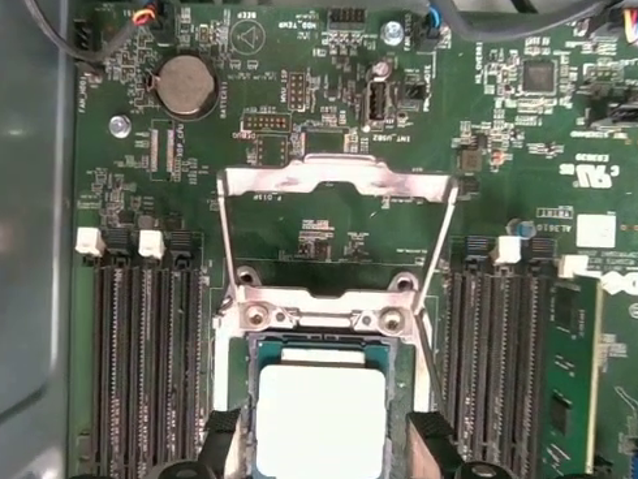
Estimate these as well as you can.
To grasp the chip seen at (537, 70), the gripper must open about 1.2 cm.
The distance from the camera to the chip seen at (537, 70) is 18.1 cm.
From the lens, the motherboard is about 18.4 cm away.
